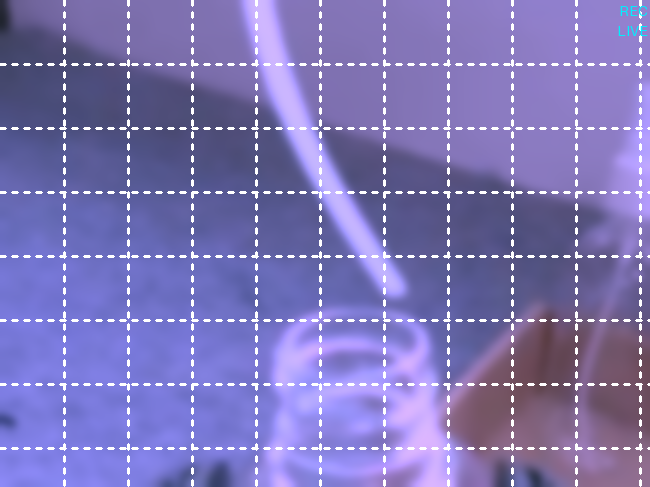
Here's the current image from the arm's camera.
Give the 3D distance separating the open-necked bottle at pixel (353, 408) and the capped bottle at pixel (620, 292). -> About 213 millimetres, straight-line.
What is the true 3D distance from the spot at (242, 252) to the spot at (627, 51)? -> Best guess: 229 millimetres.
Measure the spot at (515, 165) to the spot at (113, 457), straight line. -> That's roughly 305 millimetres.
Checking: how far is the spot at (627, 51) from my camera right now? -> The depth is 459 millimetres.
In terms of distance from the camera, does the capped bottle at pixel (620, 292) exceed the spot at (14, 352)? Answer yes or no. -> No
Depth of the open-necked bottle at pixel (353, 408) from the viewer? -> About 99 millimetres.
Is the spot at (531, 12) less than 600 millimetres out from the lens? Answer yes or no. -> Yes
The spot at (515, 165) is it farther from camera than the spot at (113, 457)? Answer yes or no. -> Yes
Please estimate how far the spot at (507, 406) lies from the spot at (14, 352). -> It's about 216 millimetres.
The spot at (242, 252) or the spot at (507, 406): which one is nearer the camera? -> Closer: the spot at (507, 406)
